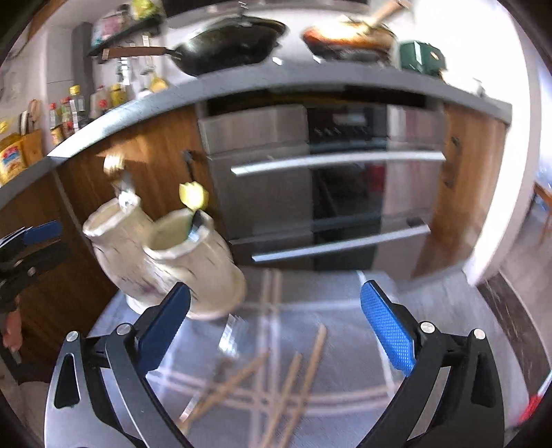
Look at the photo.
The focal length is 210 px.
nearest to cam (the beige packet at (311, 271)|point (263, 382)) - not in frame
3D dist point (334, 259) to point (304, 88) - 45.3 centimeters
